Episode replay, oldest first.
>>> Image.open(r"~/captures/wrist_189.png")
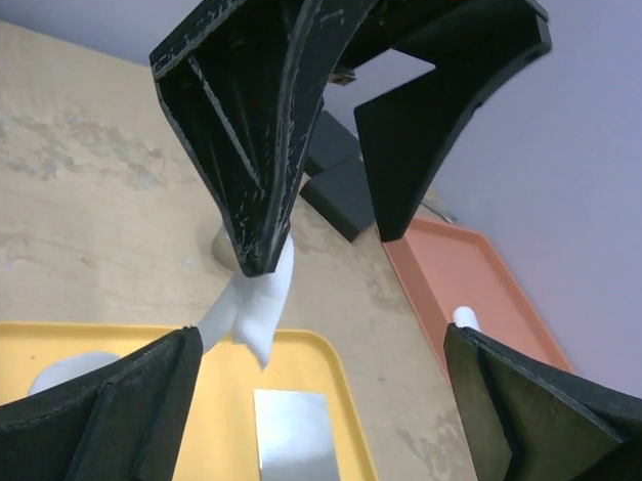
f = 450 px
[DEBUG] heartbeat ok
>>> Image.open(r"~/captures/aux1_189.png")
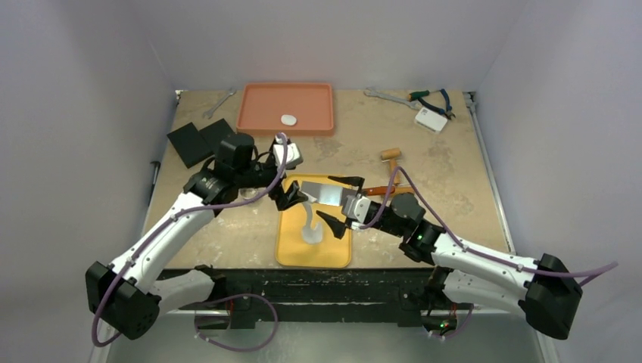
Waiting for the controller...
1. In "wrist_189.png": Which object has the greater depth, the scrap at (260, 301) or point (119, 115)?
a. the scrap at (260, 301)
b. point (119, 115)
b
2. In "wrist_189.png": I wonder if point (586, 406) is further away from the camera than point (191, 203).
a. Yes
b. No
b
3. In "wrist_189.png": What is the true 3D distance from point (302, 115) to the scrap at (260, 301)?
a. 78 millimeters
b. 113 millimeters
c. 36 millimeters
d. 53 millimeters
a
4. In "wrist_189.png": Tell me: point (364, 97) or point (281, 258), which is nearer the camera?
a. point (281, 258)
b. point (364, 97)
a
